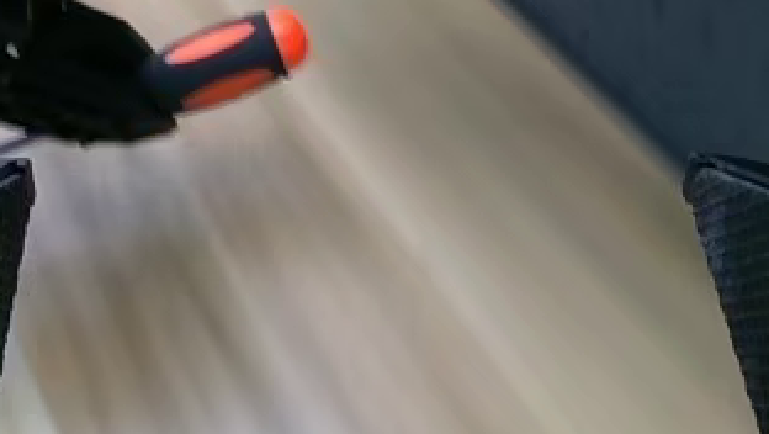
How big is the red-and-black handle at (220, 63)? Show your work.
Physical span ~ 5.2 cm
Edge pixels: (154, 90), (303, 30)
Span in pixels = sqrt((303 - 154)**2 + (90 - 30)**2) = 161 px
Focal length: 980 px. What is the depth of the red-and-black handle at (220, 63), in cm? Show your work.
Distance from the camera = focal length * physical span / span in pixels = 980 * 5.2 / 161 = 31.7 cm
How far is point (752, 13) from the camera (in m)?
0.294
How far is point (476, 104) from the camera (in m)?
0.383
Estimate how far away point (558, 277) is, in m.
0.331
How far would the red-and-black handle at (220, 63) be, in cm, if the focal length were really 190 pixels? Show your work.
Distance from the camera = focal length * physical span / span in pixels = 190 * 5.2 / 161 = 6.1 cm
